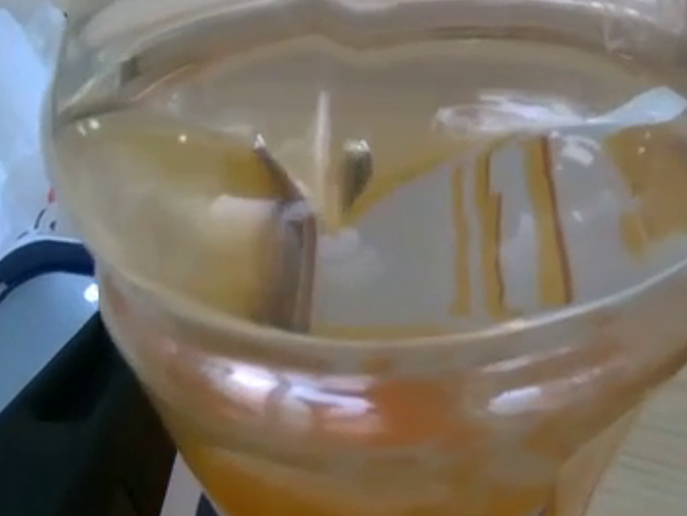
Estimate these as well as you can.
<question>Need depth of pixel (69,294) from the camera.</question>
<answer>Its depth is about 8.6 in.</answer>
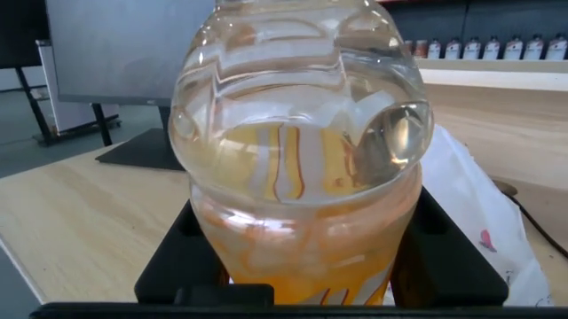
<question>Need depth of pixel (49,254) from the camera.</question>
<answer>Its depth is about 13.5 in.</answer>
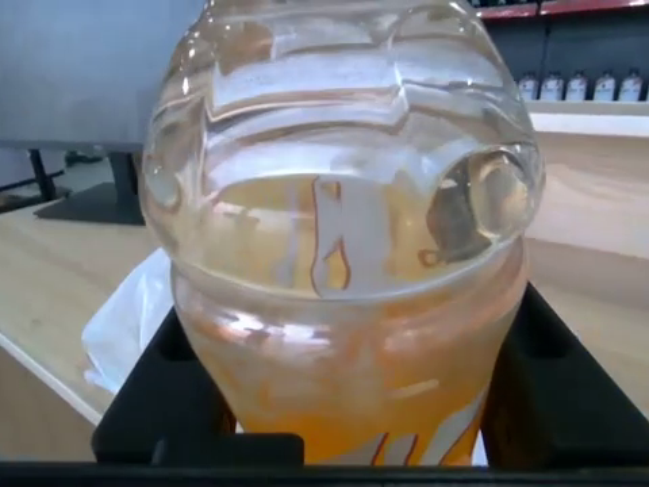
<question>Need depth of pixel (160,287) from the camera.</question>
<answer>Its depth is about 15.7 in.</answer>
